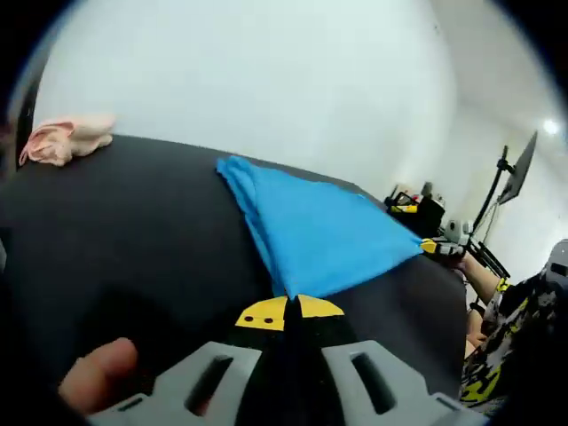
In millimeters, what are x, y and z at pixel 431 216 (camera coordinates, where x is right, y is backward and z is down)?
(564, -584, 6)

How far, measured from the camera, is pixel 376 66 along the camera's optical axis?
555 millimetres

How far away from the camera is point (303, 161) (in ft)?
2.206

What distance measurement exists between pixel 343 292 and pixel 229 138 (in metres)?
0.481

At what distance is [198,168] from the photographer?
30.4 cm

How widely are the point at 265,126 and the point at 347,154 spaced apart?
421 mm

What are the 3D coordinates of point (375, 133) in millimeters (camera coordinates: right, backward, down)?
(434, -801, -401)

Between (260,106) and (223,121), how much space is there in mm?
115

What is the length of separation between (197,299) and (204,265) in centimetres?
3.3

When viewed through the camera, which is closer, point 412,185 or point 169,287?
point 169,287

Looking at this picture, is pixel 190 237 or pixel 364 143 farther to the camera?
pixel 364 143

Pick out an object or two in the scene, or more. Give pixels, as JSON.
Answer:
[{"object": "stand", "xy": [515, 174]}, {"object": "black table", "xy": [116, 221]}, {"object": "bright blue cloth", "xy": [319, 232]}, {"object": "pink cloth", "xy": [67, 140]}]

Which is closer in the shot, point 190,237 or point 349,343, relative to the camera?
point 349,343

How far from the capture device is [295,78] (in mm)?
462

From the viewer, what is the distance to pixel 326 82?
0.515m

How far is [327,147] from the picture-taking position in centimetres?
69.3

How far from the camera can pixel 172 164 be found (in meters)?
0.273

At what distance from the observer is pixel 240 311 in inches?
4.43
